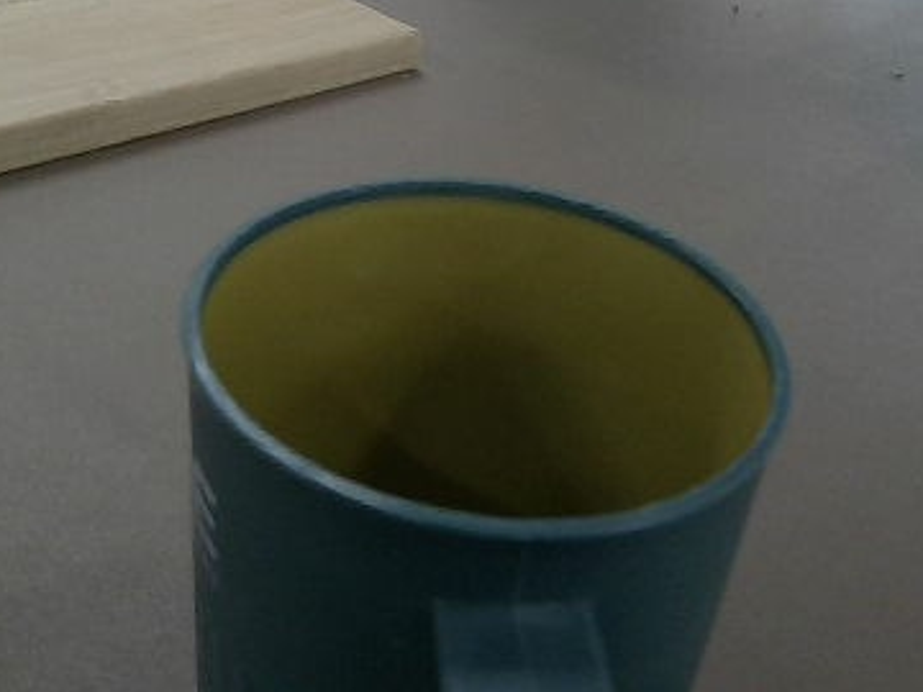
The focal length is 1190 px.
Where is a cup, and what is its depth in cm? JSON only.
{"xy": [490, 408], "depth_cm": 20.5}
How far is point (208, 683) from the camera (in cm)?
16.8
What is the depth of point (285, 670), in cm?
14.6
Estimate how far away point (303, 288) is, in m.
0.19
